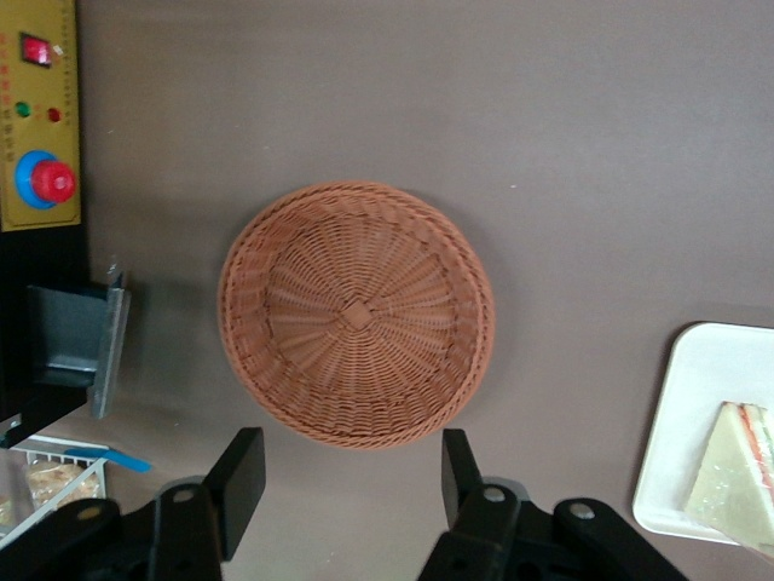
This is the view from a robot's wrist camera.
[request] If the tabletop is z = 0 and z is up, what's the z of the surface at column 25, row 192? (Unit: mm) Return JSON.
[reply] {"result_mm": 95}
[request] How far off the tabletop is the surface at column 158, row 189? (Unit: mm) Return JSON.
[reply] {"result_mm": 0}
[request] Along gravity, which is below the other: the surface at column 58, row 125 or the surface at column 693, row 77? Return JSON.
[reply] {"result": "surface at column 693, row 77"}
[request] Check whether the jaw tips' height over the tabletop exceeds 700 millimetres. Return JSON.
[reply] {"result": false}
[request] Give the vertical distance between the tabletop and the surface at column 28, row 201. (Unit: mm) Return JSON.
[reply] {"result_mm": 90}
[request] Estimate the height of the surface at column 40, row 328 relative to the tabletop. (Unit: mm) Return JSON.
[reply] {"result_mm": 89}
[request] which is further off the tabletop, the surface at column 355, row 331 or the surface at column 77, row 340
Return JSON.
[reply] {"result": "surface at column 77, row 340"}
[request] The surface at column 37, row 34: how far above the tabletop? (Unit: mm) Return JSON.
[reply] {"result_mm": 62}
